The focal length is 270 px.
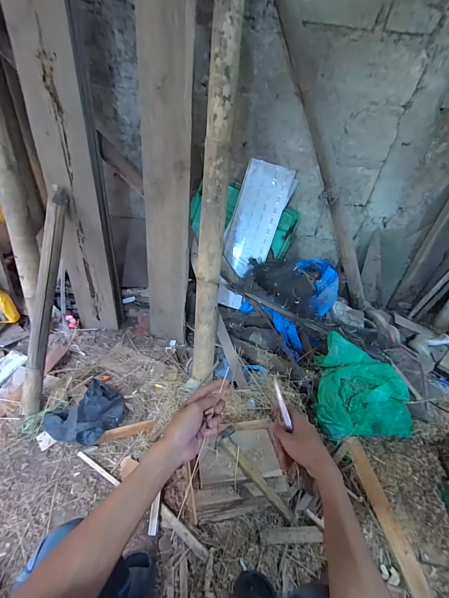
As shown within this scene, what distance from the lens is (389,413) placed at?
92.2cm

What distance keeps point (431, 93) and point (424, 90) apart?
0.032 m

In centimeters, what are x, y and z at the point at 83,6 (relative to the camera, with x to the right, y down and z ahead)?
(-51.0, -105.0, 102.5)

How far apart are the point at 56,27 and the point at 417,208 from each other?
5.092ft

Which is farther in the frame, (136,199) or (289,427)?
(136,199)

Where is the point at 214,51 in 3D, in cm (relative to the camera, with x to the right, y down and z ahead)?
(-3.1, -67.7, 78.9)

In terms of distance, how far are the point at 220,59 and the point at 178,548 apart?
1339 millimetres

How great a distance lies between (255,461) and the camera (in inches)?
27.33

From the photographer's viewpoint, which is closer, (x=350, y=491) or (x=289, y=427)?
(x=289, y=427)

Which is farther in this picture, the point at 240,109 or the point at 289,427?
the point at 240,109

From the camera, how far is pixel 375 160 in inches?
50.71

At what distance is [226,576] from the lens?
0.663m

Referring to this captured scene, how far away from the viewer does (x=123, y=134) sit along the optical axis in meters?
1.273

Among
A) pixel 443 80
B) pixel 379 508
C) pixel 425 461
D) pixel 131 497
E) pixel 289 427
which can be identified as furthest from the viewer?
pixel 443 80

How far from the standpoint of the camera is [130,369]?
1117 mm

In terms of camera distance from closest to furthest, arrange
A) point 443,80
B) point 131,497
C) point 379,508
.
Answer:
point 131,497 < point 379,508 < point 443,80

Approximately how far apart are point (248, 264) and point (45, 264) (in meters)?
0.839

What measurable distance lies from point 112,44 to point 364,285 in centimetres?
153.6

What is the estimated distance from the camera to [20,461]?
818 millimetres

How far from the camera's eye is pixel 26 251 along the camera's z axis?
1124 millimetres

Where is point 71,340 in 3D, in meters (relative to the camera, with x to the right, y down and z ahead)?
(-0.707, 0.194, 1.223)

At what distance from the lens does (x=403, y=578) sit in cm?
66.7

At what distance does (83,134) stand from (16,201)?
1.248 feet
